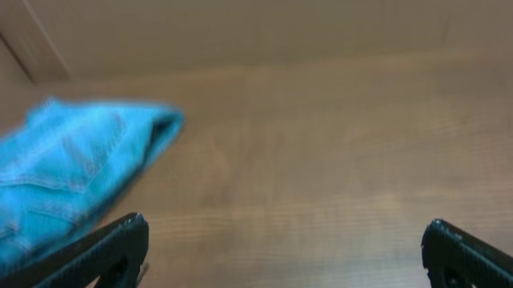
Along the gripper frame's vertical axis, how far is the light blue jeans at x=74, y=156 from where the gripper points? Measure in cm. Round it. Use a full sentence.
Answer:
The up/down offset of the light blue jeans at x=74, y=156 from the tool axis, in the gripper frame, is 11 centimetres down.
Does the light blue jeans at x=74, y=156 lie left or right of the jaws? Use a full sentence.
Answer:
To grasp the light blue jeans, the jaws have to slide left.
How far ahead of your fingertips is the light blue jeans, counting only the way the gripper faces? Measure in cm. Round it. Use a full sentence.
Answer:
Depth-wise, along the approach, the light blue jeans lie in front of the fingers by 21 centimetres.
